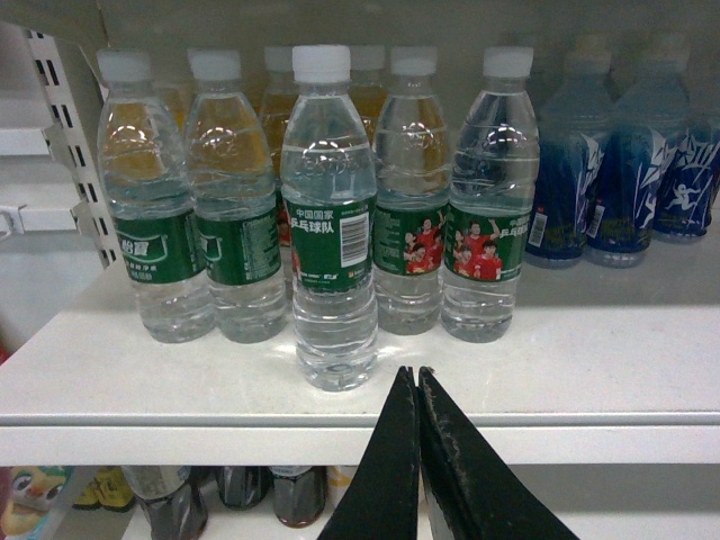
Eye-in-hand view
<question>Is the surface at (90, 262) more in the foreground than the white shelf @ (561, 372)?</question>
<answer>Nope.</answer>
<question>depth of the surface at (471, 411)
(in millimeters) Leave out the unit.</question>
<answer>317</answer>
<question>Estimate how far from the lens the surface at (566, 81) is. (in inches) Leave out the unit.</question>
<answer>17.0</answer>
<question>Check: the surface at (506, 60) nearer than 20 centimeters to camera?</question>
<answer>Nope.</answer>
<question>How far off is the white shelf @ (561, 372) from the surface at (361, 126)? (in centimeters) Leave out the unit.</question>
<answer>24.1</answer>
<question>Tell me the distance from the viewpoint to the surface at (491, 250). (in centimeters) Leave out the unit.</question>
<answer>33.4</answer>
